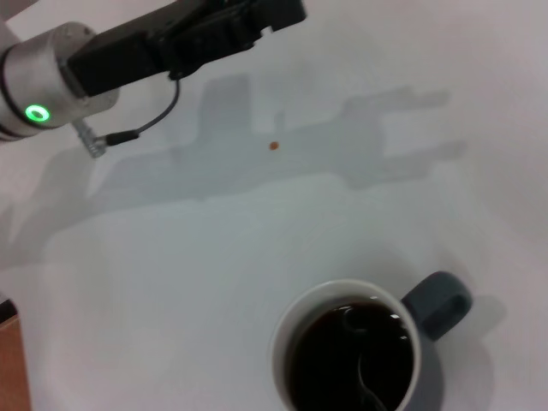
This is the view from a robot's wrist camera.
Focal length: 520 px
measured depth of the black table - black table not visible
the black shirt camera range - not in this picture
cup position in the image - <350, 360>
